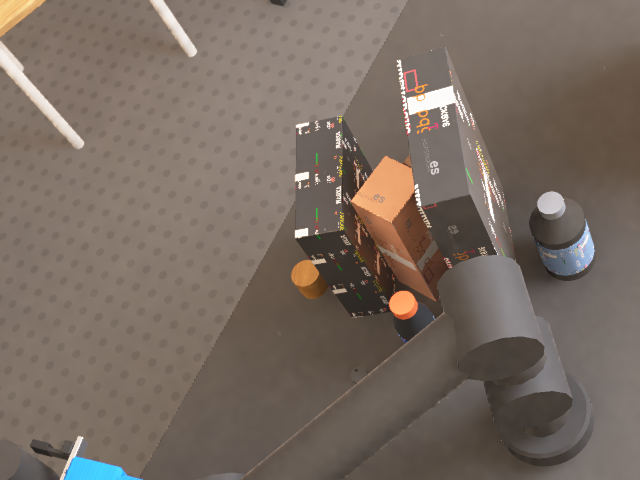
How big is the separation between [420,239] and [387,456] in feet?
0.861

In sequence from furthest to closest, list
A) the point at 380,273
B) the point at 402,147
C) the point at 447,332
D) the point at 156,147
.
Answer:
the point at 156,147 → the point at 402,147 → the point at 380,273 → the point at 447,332

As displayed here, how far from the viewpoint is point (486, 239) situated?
4.295ft

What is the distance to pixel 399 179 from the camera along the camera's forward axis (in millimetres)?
1393

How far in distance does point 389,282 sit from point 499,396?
324 mm

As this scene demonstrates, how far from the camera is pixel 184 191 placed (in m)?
2.959

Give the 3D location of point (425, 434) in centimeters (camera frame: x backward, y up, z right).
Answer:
(-144.8, -23.2, 12.6)

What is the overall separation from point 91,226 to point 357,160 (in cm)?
163.5

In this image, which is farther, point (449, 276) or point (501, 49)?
point (501, 49)

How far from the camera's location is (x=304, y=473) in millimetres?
1183

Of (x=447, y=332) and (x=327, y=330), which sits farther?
(x=327, y=330)

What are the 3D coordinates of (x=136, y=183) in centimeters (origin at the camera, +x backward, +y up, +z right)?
(-302.4, 14.1, -45.7)

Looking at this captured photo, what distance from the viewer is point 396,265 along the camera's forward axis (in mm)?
1507

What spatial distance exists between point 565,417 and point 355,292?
0.996ft

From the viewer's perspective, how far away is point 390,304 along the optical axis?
138.9cm

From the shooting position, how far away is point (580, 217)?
4.625 feet

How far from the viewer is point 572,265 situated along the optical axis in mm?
1451

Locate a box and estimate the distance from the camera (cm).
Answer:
(400,227), 138.8 cm
